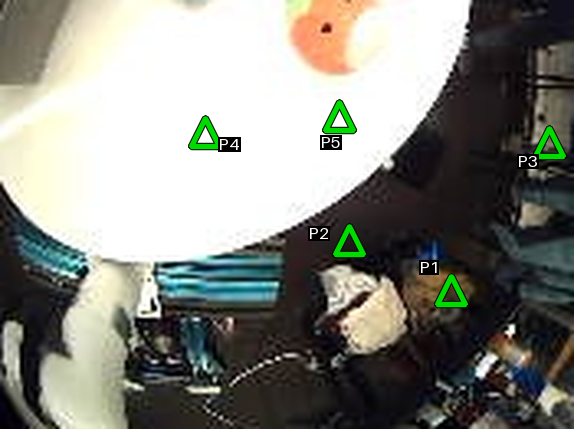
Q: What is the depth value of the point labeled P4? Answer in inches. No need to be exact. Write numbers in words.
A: Thirteen inches.
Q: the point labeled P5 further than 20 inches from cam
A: No.
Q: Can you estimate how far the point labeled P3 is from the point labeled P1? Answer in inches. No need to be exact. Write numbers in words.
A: Seventy-five inches.
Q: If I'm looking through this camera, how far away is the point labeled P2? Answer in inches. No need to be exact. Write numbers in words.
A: Fifty inches.
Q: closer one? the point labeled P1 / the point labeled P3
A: The point labeled P1.
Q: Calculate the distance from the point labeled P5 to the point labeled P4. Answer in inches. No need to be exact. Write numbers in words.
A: Eight inches.
